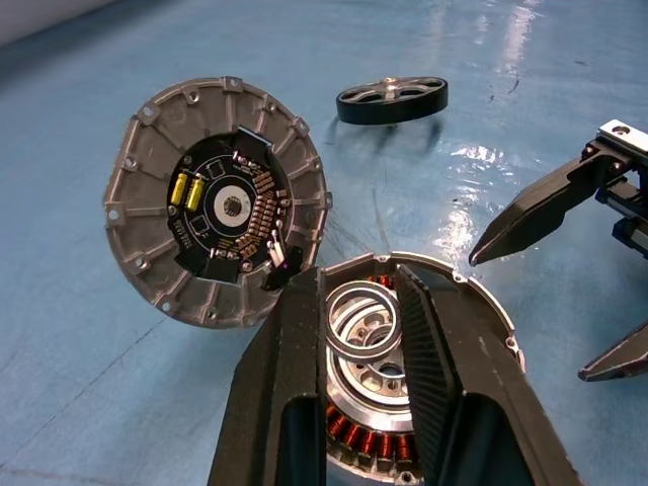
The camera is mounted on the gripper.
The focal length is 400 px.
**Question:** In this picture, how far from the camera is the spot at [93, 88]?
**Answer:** 376 mm or so.

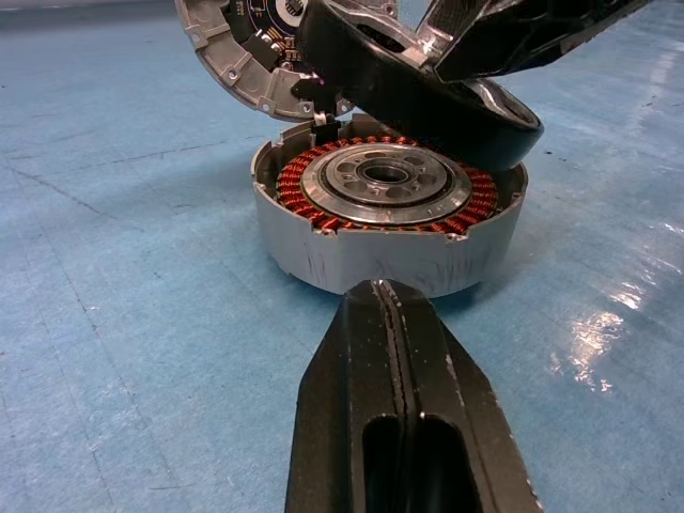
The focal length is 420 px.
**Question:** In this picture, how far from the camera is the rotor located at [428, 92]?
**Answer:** 103 mm or so.

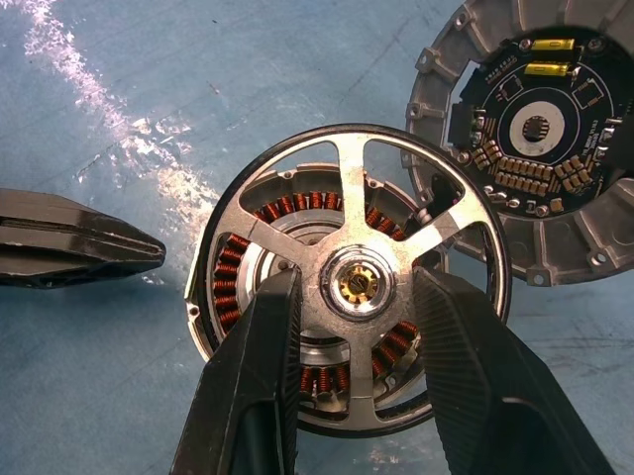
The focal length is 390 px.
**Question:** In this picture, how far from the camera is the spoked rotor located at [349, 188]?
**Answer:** 102 mm or so.

